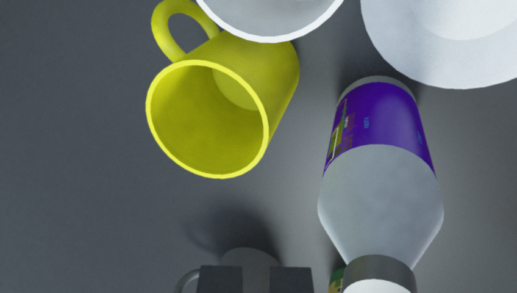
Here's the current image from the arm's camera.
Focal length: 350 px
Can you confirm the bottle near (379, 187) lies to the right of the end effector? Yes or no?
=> Yes
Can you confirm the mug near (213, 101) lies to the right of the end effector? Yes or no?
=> No
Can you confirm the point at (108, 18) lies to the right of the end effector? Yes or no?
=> No
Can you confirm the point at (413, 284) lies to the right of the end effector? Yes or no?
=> Yes
